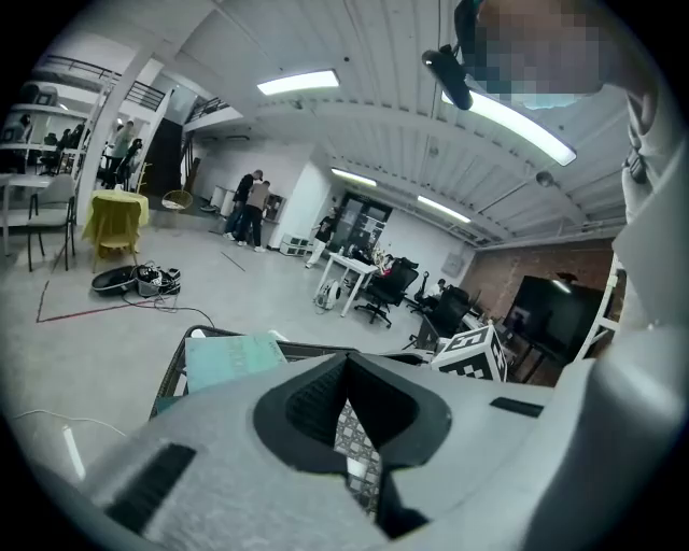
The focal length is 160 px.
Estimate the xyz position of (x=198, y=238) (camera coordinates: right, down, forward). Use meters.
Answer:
(-2.746, -0.677, 2.403)

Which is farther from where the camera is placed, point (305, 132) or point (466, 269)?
point (466, 269)

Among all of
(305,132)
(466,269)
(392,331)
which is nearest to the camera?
(392,331)

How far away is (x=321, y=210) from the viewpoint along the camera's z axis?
481.0 centimetres

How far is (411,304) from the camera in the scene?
181.22 inches

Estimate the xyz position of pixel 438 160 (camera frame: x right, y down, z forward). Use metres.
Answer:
(1.551, -1.890, 2.158)

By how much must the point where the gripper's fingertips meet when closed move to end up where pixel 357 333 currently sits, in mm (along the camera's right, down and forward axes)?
(162, 735, 1991)

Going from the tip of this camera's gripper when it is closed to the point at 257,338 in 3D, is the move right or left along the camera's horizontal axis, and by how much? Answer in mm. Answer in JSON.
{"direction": "left", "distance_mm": 260}

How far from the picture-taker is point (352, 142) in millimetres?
2757

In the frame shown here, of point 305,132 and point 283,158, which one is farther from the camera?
point 283,158

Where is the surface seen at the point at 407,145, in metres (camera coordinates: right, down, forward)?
(1.031, -2.137, 2.185)

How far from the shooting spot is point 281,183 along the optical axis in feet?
11.626

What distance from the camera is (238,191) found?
2965 mm

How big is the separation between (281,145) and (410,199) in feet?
12.182

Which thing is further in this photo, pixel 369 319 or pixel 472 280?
pixel 472 280

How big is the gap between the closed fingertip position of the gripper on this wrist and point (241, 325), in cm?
155.2

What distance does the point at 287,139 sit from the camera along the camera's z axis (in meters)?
3.422

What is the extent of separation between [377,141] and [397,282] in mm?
2574

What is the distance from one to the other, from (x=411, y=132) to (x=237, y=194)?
3.540 m

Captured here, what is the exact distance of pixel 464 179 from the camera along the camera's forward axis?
7.254 feet

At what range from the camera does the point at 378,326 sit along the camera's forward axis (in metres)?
2.533

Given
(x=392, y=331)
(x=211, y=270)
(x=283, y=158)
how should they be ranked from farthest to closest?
(x=283, y=158) > (x=392, y=331) > (x=211, y=270)

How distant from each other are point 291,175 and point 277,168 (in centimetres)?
56.2

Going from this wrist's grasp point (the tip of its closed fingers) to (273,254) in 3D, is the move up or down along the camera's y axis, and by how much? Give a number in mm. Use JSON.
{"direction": "up", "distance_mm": 521}

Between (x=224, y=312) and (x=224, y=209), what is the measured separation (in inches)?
156.20

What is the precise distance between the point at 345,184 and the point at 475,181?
12.928 feet

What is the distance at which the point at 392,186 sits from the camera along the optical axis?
12.897 feet
